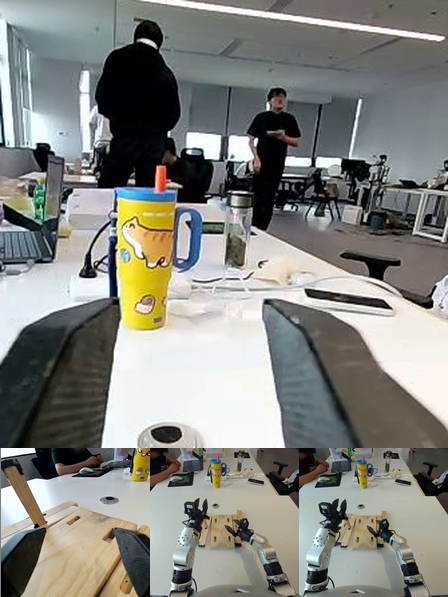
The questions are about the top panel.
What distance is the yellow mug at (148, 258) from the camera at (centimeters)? Around 56.5 centimeters.
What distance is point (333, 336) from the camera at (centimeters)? Around 7.3 centimeters.
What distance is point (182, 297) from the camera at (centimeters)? Around 70.4 centimeters.
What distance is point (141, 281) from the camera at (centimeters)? Around 57.1 centimeters.
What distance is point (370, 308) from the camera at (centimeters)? Around 75.2 centimeters.
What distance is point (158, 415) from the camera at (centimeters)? Around 38.4 centimeters.
